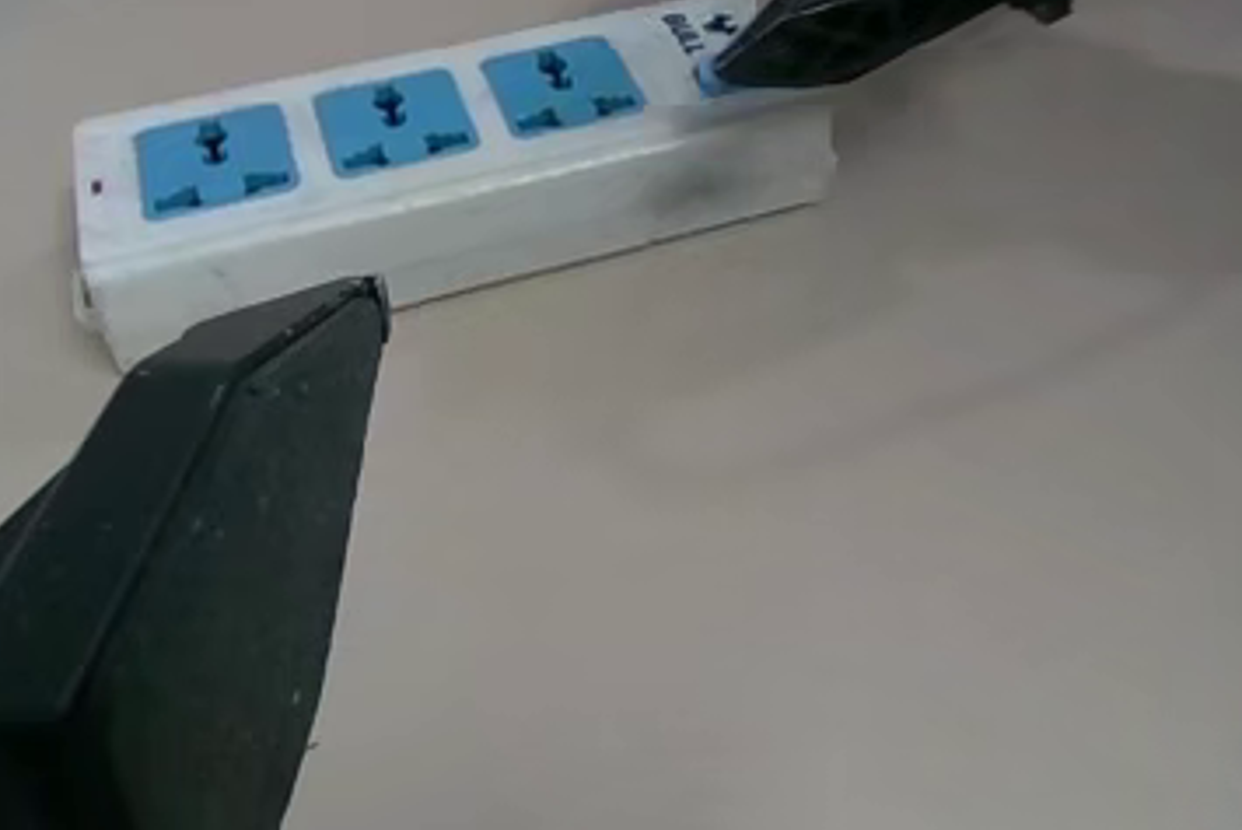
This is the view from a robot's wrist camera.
In the real world, the longest dimension of the strip located at (439,166) is about 17 centimeters.
The real-world width of the strip located at (439,166) is close to 6 centimeters.
